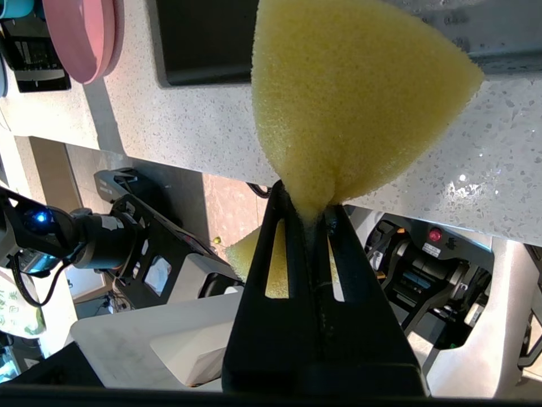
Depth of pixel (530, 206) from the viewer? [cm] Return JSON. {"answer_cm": 22.1}
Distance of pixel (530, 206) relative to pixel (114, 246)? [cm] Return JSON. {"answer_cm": 54.5}
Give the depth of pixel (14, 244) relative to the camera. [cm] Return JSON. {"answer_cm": 44.0}
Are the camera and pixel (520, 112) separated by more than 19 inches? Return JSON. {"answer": false}
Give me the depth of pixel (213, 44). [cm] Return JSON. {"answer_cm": 48.7}
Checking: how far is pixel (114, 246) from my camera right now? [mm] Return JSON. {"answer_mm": 575}
